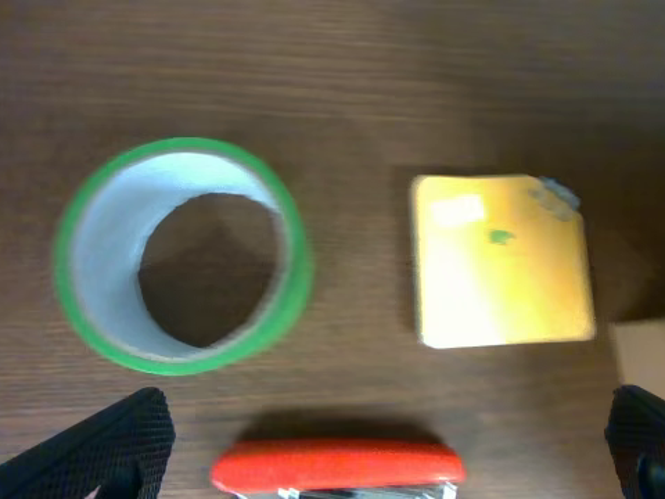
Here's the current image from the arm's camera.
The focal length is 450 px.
The width across the tape roll at [175, 171] works out to 3.5 in.
The image puts the tape roll at [175, 171] at a depth of 7.4 in.
